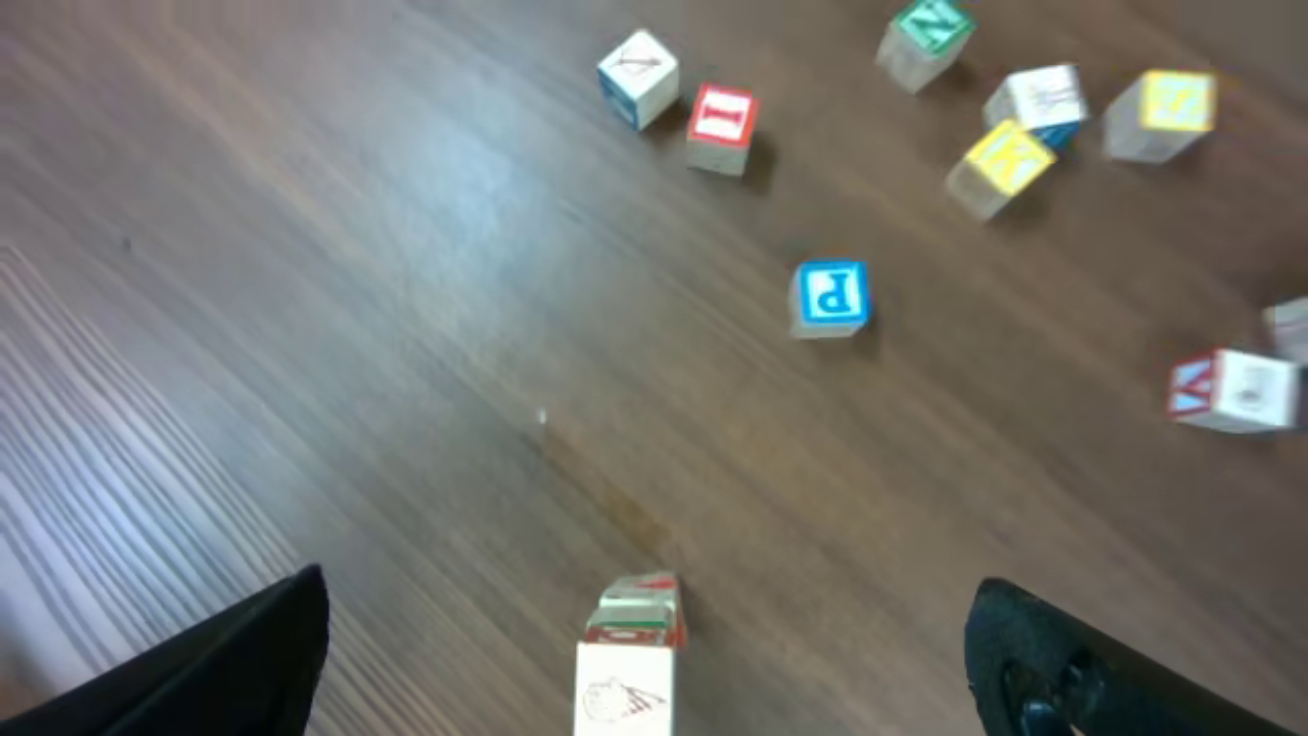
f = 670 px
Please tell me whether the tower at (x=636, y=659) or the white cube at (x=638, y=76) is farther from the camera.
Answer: the white cube
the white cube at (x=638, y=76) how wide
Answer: 3.8 centimetres
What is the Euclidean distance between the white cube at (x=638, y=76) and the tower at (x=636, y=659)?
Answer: 27.2 centimetres
